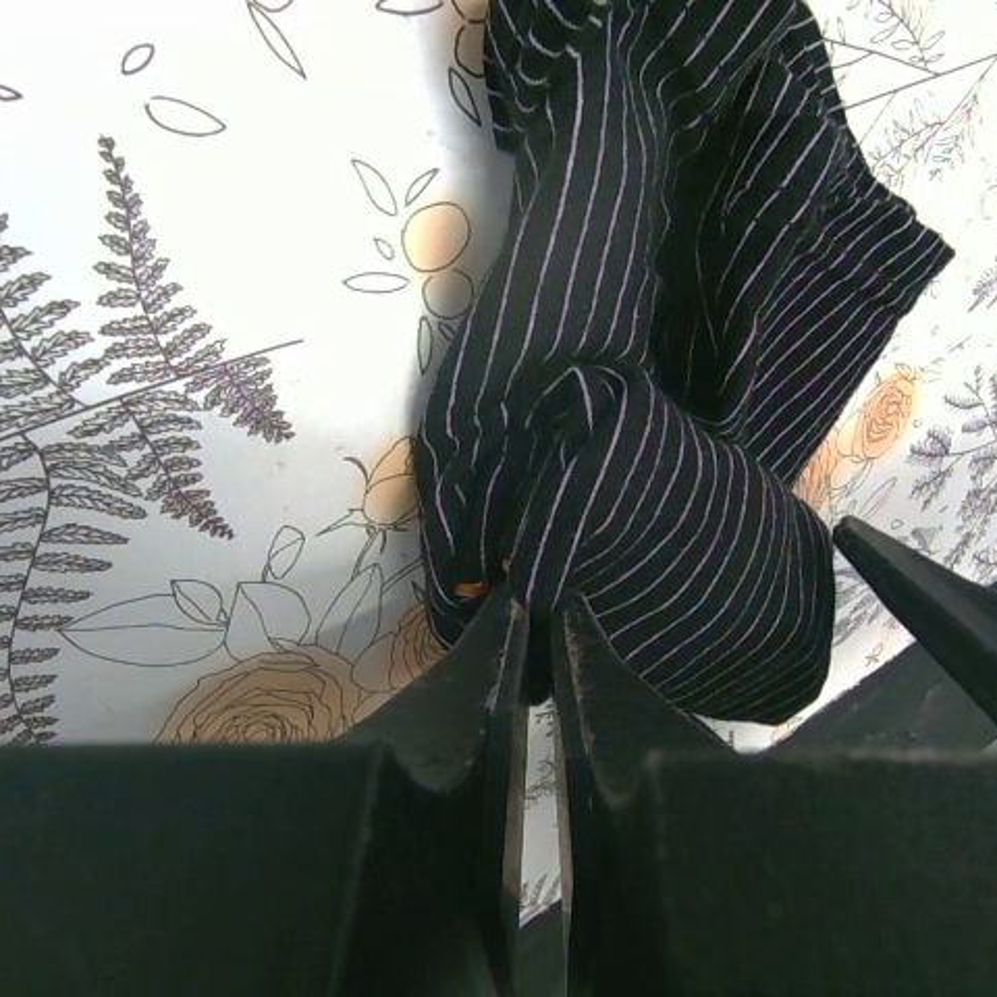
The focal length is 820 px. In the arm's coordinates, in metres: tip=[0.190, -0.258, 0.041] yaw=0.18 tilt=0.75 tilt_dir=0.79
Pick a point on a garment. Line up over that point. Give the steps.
Garment: at (709, 271)
Where the gripper would land: (468, 551)
Gap right in the image: about 0.036 m
Gap up in the image: about 0.056 m
Image right, in the arm's axes = (cos(yaw), sin(yaw)) = (cos(0.18), sin(0.18)) = (0.984, 0.179)
Image up, in the arm's axes = (-sin(yaw), cos(yaw)) = (-0.179, 0.984)
Move = gap right * image right + gap up * image up = 0.036 * (0.984, 0.179) + 0.056 * (-0.179, 0.984) = (0.025, 0.062) m
Target = tip + move = (0.190, -0.258) + (0.025, 0.062) = (0.215, -0.196) m
Distance to move = sqrt(0.025^2 + 0.062^2) = 0.067 m
Lined up before moving (within 0.02 m)? 0.067 >= 0.02, so no
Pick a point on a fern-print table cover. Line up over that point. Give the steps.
Fern-print table cover: at (200, 227)
Where the gripper would land: (468, 551)
Gap right in the image: about -0.042 m
Gap up in the image: about 0.068 m
Image right, in the arm's axes = (cos(yaw), sin(yaw)) = (cos(0.18), sin(0.18)) = (0.984, 0.179)
Image up, in the arm's axes = (-sin(yaw), cos(yaw)) = (-0.179, 0.984)
Move = gap right * image right + gap up * image up = -0.042 * (0.984, 0.179) + 0.068 * (-0.179, 0.984) = (-0.054, 0.059) m
Target = tip + move = (0.190, -0.258) + (-0.054, 0.059) = (0.136, -0.199) m
Distance to move = sqrt((-0.054)^2 + 0.059^2) = 0.080 m
Lined up before moving (within 0.02 m)? 0.080 >= 0.02, so no
